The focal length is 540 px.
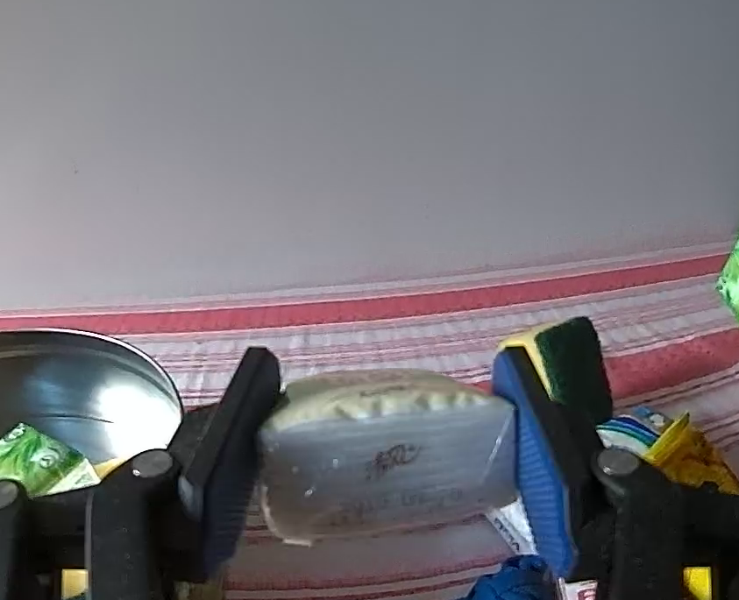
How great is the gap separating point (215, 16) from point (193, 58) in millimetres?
43

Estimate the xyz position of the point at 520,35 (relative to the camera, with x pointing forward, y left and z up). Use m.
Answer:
(0.466, -0.149, 0.257)

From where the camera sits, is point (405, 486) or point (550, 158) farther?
point (550, 158)

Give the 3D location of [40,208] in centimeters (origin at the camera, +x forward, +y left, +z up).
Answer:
(45.1, 32.3, 7.9)

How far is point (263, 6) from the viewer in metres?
0.421

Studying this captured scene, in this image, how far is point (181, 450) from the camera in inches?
3.27

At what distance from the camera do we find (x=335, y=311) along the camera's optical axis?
1.518 feet

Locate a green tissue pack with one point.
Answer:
(2,471)

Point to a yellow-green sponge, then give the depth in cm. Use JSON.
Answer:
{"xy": [563, 353], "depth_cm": 25.0}

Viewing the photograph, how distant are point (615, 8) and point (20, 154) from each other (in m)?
0.634

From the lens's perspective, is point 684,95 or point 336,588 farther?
point 684,95

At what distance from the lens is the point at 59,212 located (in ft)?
1.494

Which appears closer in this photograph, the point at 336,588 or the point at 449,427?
the point at 449,427

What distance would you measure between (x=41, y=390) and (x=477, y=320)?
1.059ft

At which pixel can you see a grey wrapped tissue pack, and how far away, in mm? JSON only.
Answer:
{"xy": [392, 449], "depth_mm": 98}

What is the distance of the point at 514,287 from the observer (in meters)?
0.491

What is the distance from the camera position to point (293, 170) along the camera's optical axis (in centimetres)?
48.0

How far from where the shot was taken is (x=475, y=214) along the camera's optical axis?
525 mm

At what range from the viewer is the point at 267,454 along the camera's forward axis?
9.4 cm

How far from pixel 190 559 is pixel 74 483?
136mm
